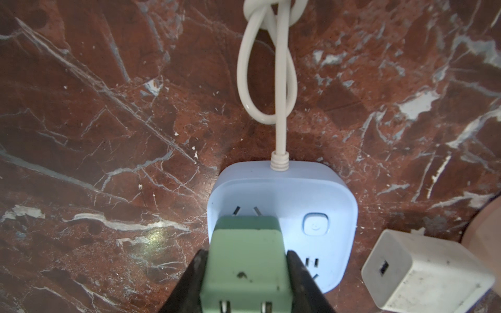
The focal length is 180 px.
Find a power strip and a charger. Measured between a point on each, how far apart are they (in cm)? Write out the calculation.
Power strip: pixel (305, 194), depth ~ 10.6 cm
Charger: pixel (421, 273), depth ~ 11.9 cm
Gap in the image plane ~ 9.9 cm
Depth gap = 11.9 - 10.6 = 1.3 cm
Distance = sqrt(gap in the image plane**2 + depth gap**2) = sqrt(9.9**2 + 1.3**2) = 10.0 cm
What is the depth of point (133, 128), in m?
0.133
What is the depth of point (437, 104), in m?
0.111
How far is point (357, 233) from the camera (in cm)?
15.0
